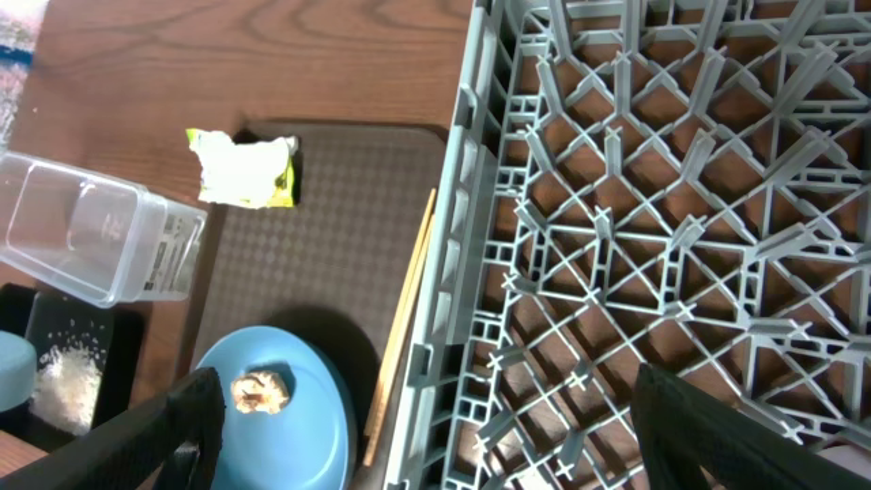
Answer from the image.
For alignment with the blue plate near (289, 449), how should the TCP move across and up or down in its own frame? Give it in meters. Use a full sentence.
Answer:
It's 0.145 m to the left and 0.302 m down in the gripper's frame.
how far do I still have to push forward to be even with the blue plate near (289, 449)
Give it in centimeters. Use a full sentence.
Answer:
The along-axis distance from the fingertips to the blue plate near (289, 449) works out to 24.3 cm.
